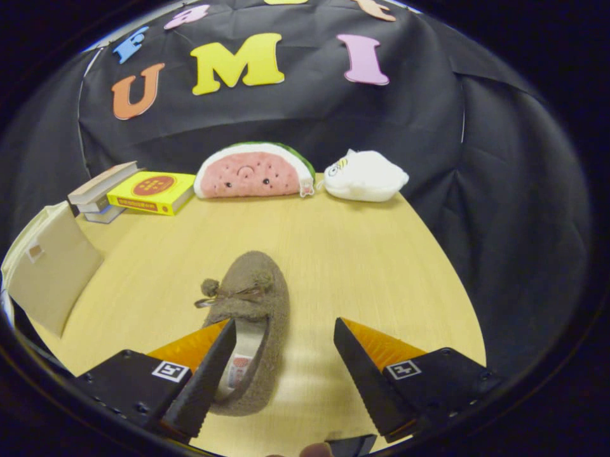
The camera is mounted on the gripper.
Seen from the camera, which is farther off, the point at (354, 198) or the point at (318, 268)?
point at (354, 198)
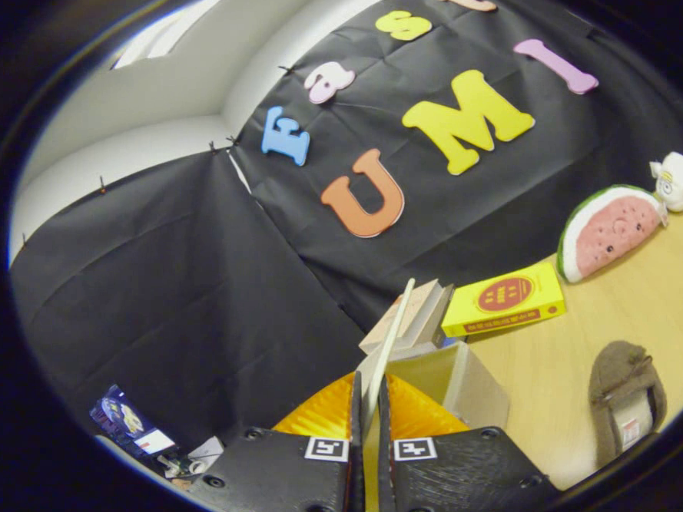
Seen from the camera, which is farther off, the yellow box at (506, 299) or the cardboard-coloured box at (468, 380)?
yellow box
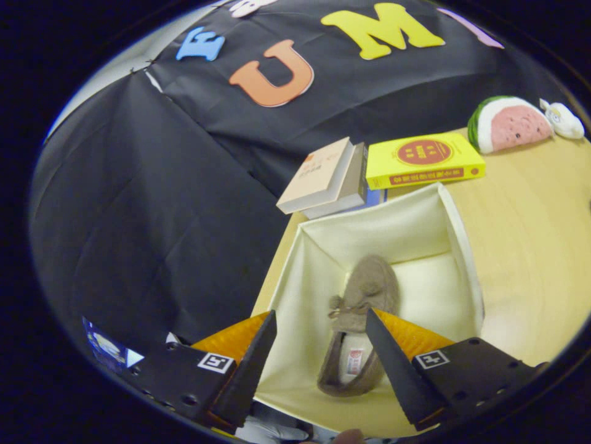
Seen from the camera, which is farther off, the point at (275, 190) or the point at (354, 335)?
point at (275, 190)
